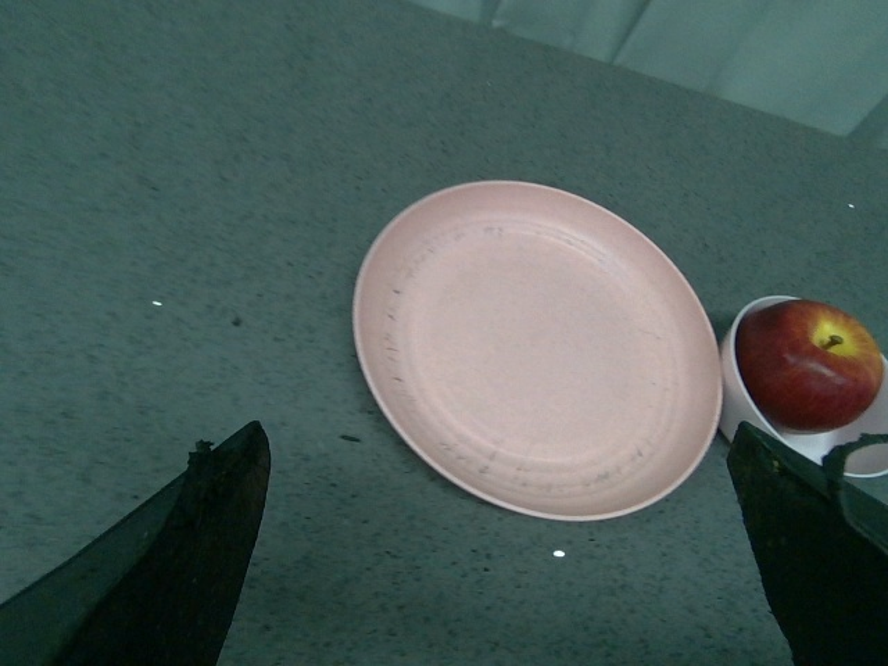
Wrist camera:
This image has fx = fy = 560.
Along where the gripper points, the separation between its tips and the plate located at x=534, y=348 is 21.7 cm.
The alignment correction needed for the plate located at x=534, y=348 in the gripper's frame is 4.7 cm to the right and 11.0 cm down.
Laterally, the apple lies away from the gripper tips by 19.3 cm to the right.
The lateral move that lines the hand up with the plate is 4.7 cm to the right.
